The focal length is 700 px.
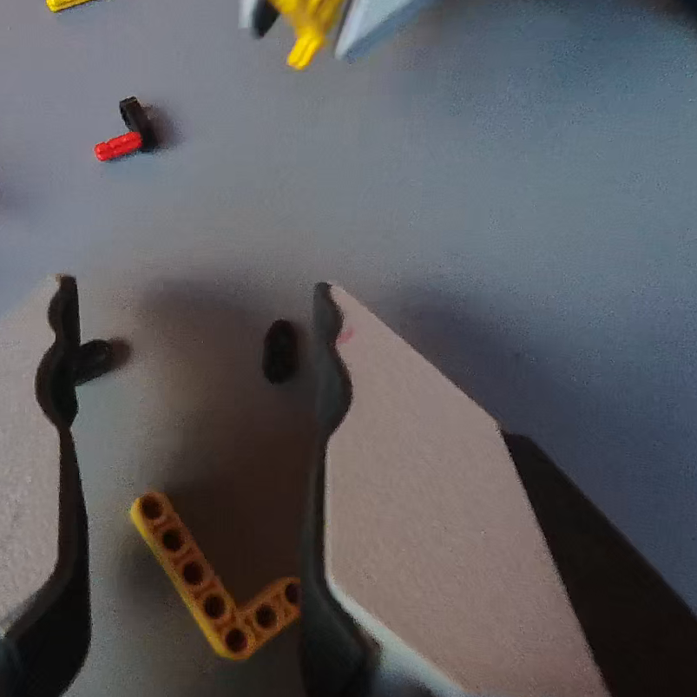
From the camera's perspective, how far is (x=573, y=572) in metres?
0.08

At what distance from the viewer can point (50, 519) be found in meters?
0.07

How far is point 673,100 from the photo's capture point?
27.8 centimetres

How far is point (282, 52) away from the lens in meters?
0.21

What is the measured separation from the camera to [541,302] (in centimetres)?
21.9

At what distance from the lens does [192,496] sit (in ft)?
0.51

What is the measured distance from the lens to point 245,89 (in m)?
0.20
